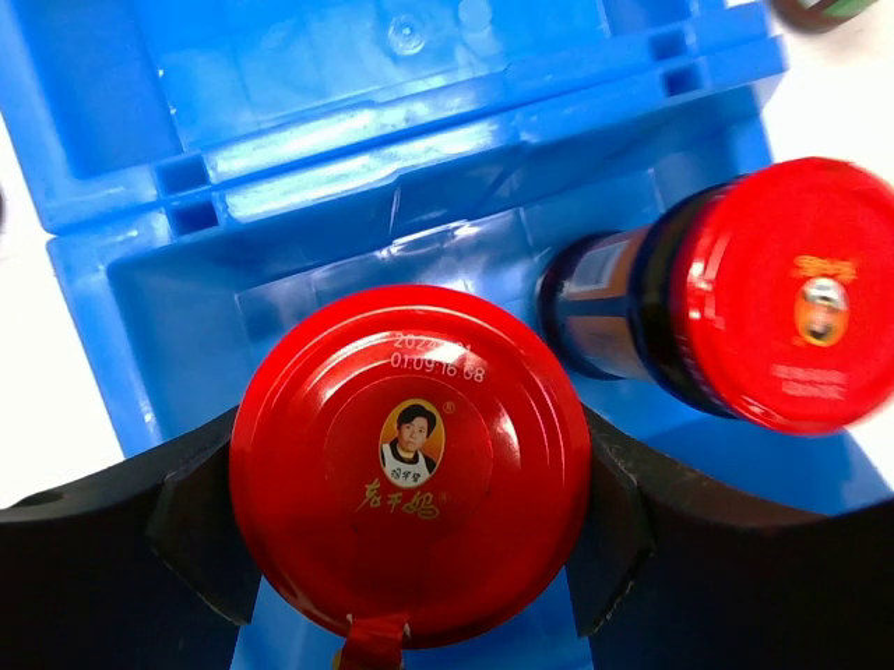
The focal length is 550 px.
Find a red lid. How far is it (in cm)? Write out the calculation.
Position in the image: (784, 279)
Edge pixels: (783, 164), (783, 430)
Span in pixels = 430 - 164 = 266 px
Real span ≈ 6.2 cm
Distance = focal length · real span / span in pixels = 550 · 6.2 / 266 = 12.8 cm
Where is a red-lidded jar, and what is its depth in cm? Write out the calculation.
Position in the image: (743, 303)
Edge pixels: (717, 187), (717, 413)
Span in pixels = 413 - 187 = 226 px
Real span ≈ 5.5 cm
Distance = focal length · real span / span in pixels = 550 · 5.5 / 226 = 13.4 cm
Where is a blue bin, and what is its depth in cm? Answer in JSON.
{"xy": [240, 164], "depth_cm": 13.9}
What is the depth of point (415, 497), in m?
0.093
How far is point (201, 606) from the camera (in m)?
0.085
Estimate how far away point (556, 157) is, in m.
0.172
